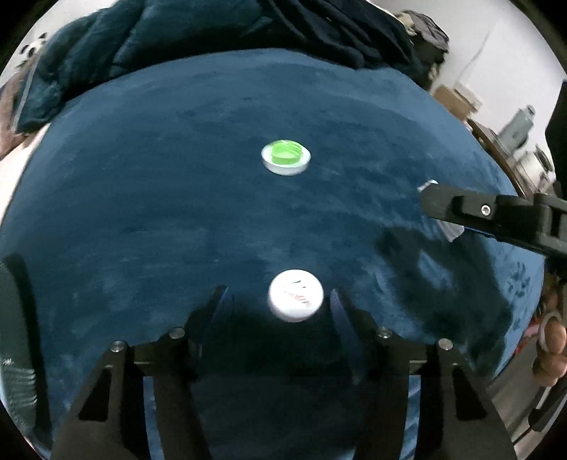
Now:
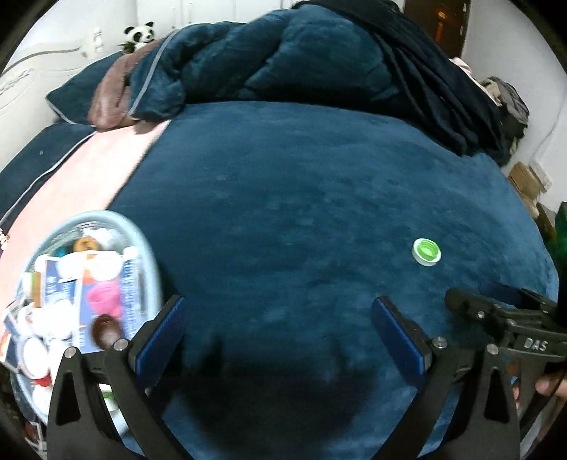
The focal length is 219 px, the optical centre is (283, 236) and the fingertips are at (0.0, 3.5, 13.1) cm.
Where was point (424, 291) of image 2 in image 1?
[284, 208]
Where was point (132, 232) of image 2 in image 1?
out of view
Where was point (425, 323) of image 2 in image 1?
[293, 257]
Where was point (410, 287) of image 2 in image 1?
[258, 207]
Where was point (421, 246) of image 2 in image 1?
[275, 151]
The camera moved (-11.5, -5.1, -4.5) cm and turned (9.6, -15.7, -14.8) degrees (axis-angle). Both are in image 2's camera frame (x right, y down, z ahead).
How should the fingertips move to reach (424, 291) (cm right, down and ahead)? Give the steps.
In image 1: (284, 208)
Lens distortion: too large to triangulate
Depth ≈ 21.3 cm
Right of the camera ≈ 16.7 cm
Down from the camera ≈ 6.5 cm
Offset = (right, down, depth) - fingertips = (16.7, 6.5, 21.3) - (0.0, 3.5, 13.1) = (16.7, 3.0, 8.2) cm
If I closed now, would that point be between the fingertips? no
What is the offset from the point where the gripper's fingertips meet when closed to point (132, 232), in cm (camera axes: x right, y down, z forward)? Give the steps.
In image 1: out of view, so can't triangulate
Depth ≈ 17.6 cm
Right of the camera ≈ -14.6 cm
Down from the camera ≈ -0.3 cm
Offset = (right, down, depth) - fingertips = (-14.6, -0.3, 17.6) - (0.0, 3.5, 13.1) = (-14.6, -3.8, 4.5) cm
If I closed now, would that point be between the fingertips? no
